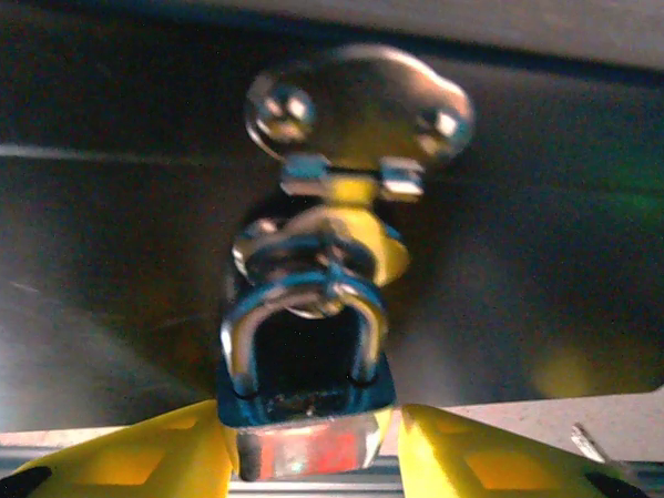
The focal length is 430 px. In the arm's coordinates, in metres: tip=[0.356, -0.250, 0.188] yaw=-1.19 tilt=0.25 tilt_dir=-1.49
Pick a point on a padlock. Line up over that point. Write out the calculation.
Padlock: at (304, 443)
Where the gripper would land: (243, 168)
Offset right in the image ≈ -0.004 m
Offset up in the image ≈ 0.008 m, after correcting for the viewing angle (in raw pixels, the point is below the landing spot)
Image right, in the arm's axes = (cos(yaw), sin(yaw)) = (cos(-1.19), sin(-1.19)) = (0.372, -0.928)
Image up, in the arm's axes = (-sin(yaw), cos(yaw)) = (0.928, 0.372)
Move = offset right · image right + offset up · image up = -0.004 · (0.372, -0.928) + 0.008 · (0.928, 0.372) = (0.006, 0.007) m
Target = tip + move = (0.356, -0.250) + (0.006, 0.007) = (0.362, -0.243) m
Length of the move = √(0.006² + 0.007²) = 0.009 m
Lined up before moving (within 0.02 m)? 0.009 < 0.02, so yes
